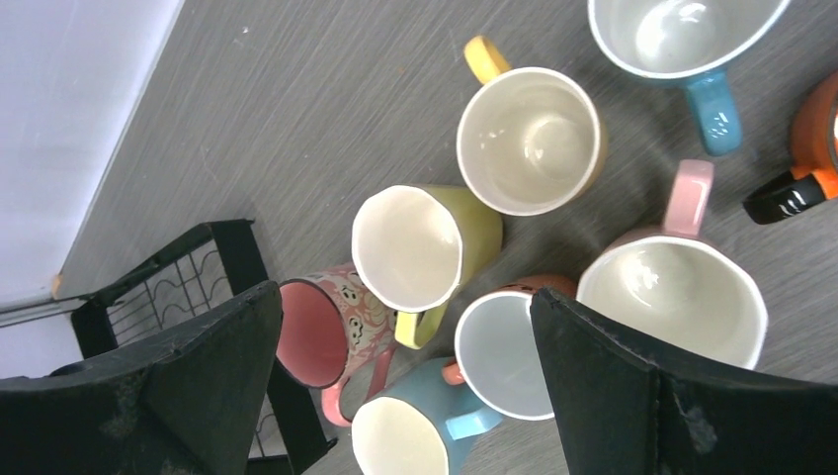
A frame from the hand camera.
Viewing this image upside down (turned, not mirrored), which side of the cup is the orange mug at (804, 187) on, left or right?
left
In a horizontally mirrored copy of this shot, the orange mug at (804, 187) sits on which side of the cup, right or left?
left
